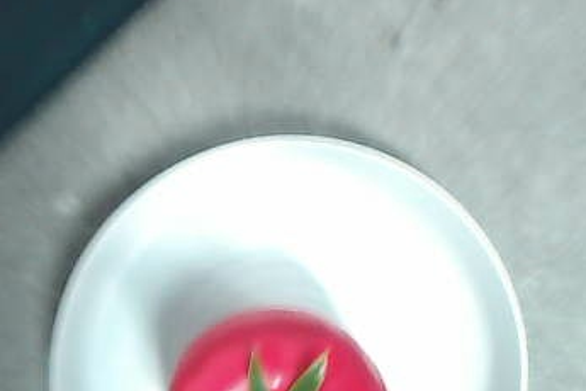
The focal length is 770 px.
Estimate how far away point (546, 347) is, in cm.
32.0
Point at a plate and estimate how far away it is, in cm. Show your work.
Pixel: (320, 225)
Edges: (48, 373), (525, 373)
Size in the image = 525 - 48 = 477 px
Actual size ≈ 18.5 cm
Depth = focal length · actual size / size in the image = 770 · 18.5 / 477 = 29.9 cm
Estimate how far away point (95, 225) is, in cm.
30.7
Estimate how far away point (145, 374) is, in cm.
30.9
